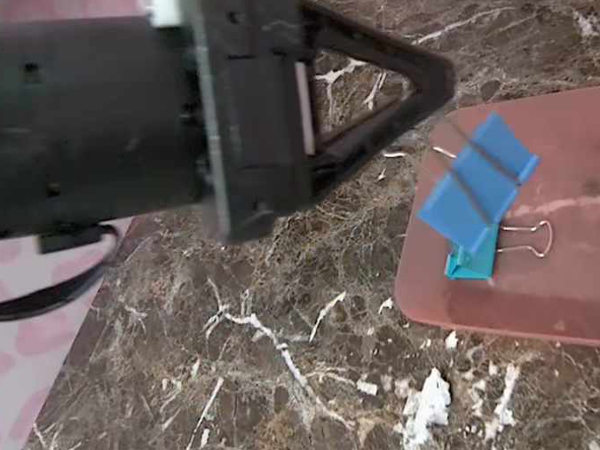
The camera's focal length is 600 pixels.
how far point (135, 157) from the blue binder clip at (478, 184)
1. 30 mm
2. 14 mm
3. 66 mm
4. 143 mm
4
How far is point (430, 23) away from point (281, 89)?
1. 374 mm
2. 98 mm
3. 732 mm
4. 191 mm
1
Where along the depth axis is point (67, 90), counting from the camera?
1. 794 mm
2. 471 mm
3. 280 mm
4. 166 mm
4
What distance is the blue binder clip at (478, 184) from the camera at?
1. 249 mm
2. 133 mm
1
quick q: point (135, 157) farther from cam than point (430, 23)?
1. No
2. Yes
1
